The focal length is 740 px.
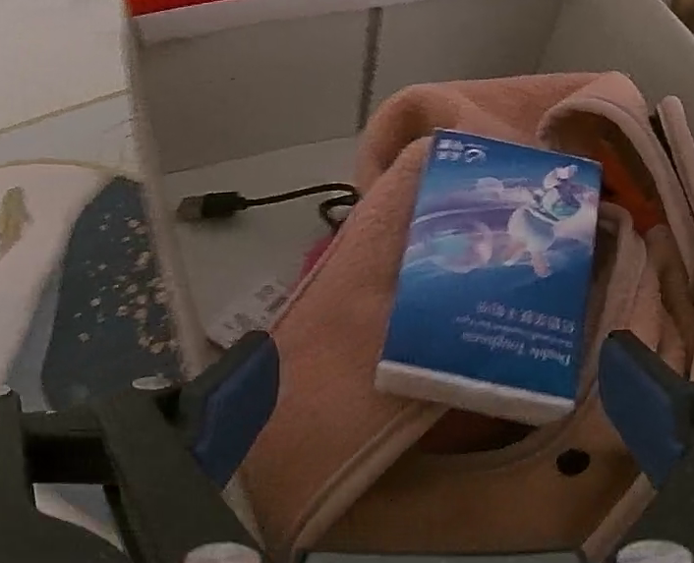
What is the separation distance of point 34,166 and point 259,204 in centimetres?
12.1

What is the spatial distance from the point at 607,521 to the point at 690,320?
0.210 ft

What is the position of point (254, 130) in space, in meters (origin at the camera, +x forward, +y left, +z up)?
(0.334, 0.043, 0.068)

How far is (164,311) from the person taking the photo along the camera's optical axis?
1.010ft

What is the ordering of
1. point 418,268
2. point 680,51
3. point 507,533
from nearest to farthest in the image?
point 418,268 < point 507,533 < point 680,51

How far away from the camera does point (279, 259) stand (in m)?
0.321

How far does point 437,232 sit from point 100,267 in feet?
0.585

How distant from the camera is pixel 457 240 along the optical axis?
0.647 feet

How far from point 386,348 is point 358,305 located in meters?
0.031

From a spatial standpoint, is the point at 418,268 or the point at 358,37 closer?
the point at 418,268

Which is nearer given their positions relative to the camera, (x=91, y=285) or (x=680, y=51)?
(x=680, y=51)

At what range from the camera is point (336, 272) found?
0.736 ft

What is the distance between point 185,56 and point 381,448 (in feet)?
0.560

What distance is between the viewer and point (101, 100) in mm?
366

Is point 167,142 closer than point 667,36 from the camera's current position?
No

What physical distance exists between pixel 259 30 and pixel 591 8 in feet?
0.491

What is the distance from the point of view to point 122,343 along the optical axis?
11.78 inches

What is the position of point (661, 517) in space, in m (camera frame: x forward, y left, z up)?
(0.067, -0.030, -0.025)

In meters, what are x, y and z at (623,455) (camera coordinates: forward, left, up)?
(0.205, -0.080, -0.054)

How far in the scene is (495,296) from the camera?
7.49 inches

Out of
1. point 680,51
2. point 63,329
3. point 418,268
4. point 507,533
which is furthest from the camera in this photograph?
point 63,329

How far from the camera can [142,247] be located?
12.73 inches

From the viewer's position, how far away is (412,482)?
0.734 ft
